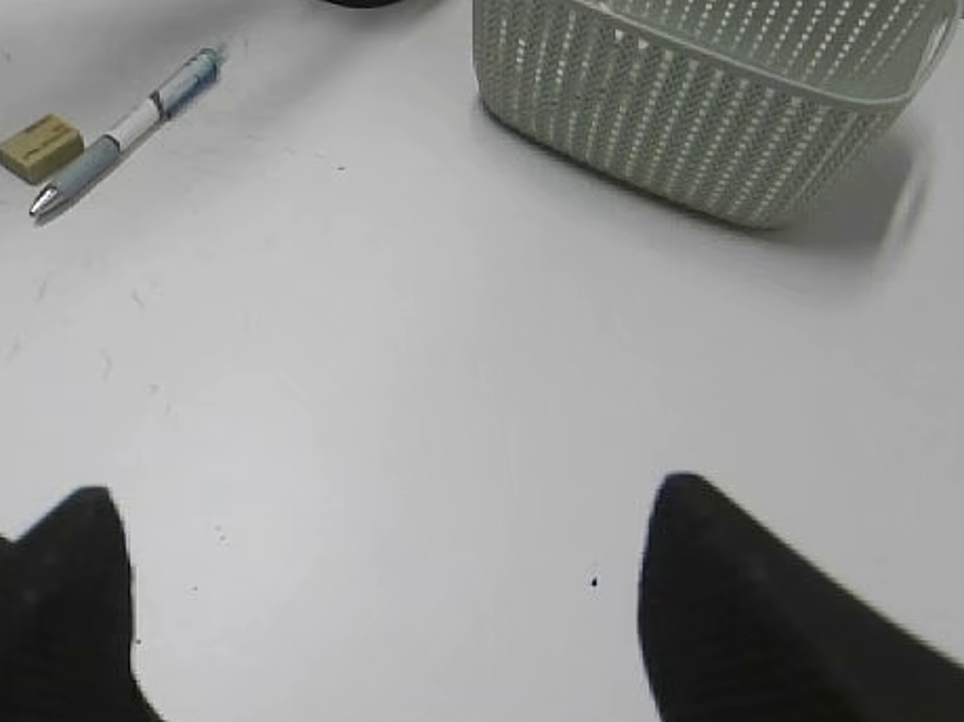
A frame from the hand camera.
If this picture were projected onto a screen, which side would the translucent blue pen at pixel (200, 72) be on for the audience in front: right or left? left
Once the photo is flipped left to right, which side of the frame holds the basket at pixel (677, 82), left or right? left
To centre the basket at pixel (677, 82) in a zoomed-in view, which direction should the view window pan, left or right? right
